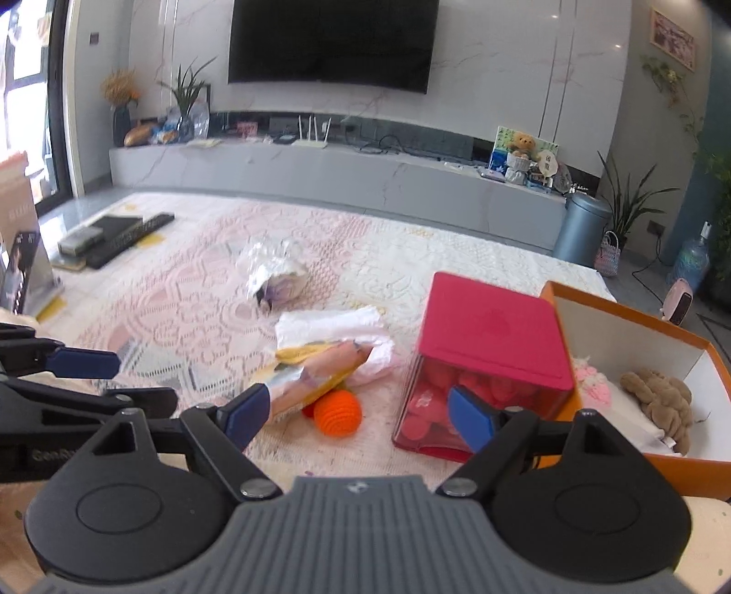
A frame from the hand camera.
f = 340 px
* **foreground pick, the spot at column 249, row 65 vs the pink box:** The pink box.
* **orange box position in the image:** column 640, row 320
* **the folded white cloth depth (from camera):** 36.6 centimeters.
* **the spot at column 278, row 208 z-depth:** 68.4 centimeters.
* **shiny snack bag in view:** Yes.
